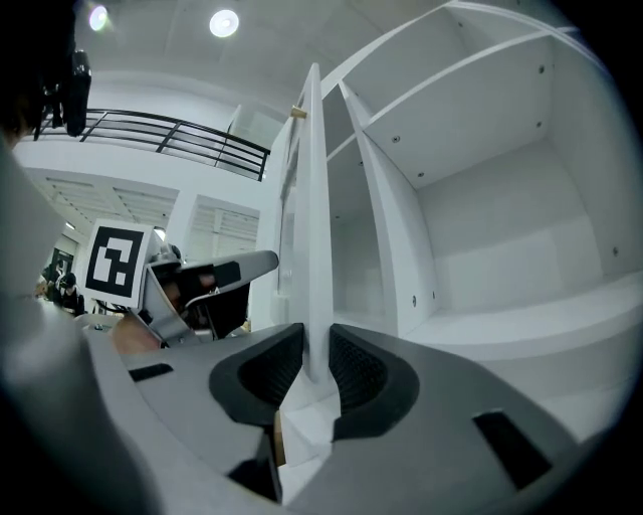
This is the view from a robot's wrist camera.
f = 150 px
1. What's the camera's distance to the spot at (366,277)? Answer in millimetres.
The depth of the spot at (366,277) is 427 millimetres.
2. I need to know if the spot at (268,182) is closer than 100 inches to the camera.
yes
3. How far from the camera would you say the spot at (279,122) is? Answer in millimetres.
From the viewpoint of this photo, the spot at (279,122) is 2635 millimetres away.
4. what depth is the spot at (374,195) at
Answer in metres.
The spot at (374,195) has a depth from the camera of 0.180 metres.
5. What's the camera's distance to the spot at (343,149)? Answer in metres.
The range from the camera to the spot at (343,149) is 0.251 metres.
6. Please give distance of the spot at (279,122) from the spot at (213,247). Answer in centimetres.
The segment joining the spot at (279,122) and the spot at (213,247) has a length of 298.4 centimetres.
